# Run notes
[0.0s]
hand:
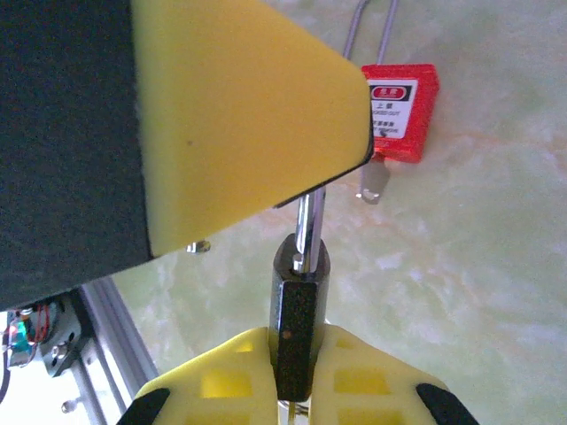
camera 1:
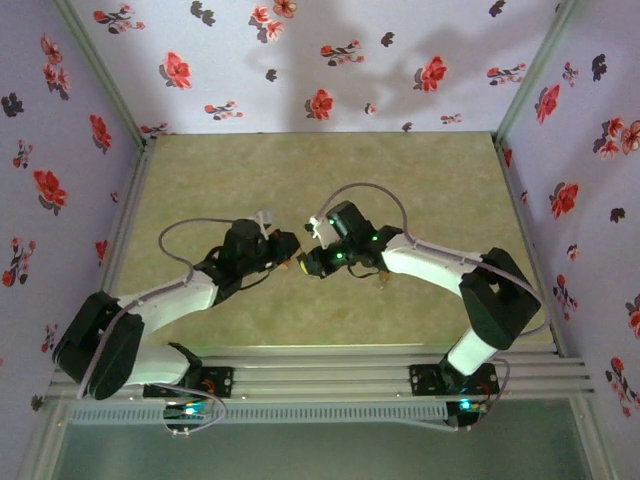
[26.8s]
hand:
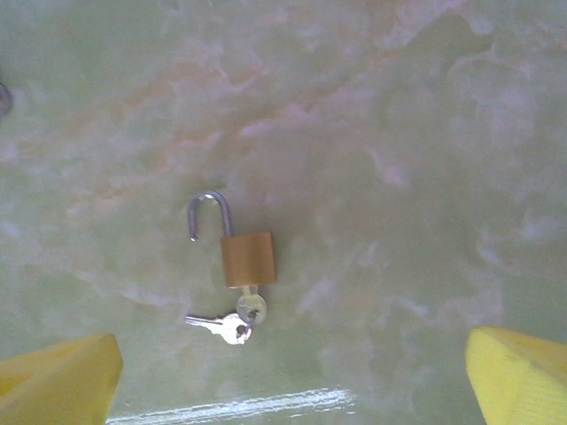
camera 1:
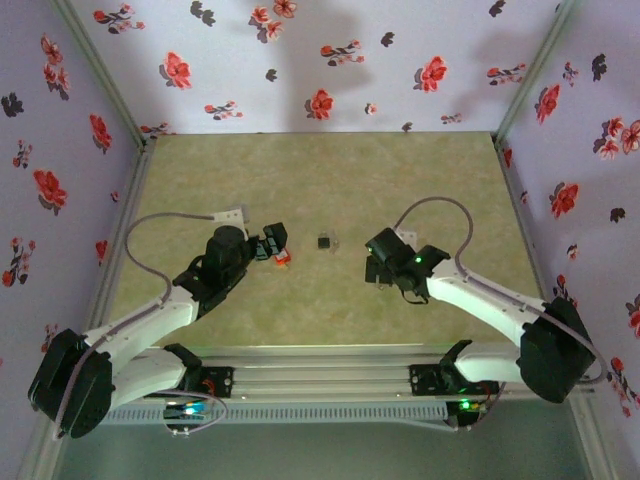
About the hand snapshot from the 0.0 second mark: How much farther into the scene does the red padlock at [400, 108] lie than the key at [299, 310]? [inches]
3.8 in
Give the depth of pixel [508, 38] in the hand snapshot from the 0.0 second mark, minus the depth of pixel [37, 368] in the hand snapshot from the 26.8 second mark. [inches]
3.8 in
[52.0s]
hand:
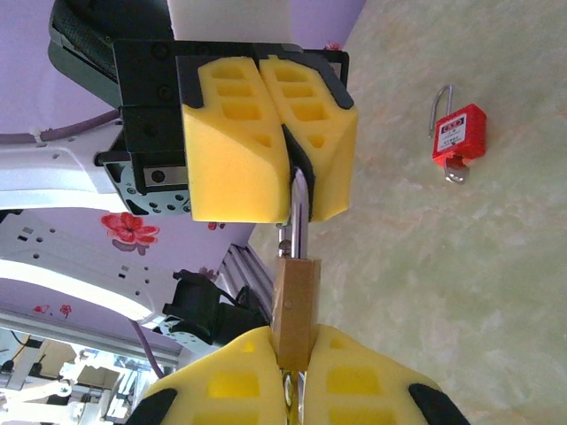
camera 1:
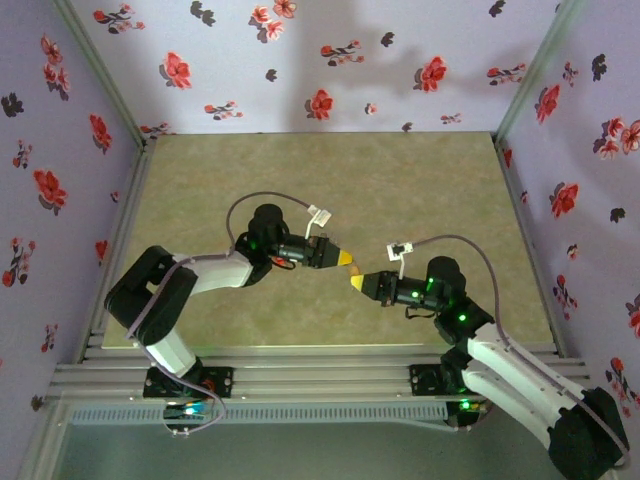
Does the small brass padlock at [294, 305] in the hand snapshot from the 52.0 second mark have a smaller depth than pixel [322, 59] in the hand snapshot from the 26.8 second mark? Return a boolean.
true
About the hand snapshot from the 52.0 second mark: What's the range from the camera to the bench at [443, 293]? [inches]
10.6 in
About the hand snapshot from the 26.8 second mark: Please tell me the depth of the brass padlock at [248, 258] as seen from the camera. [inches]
6.4 in
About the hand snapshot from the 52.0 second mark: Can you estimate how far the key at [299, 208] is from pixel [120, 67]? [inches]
3.9 in
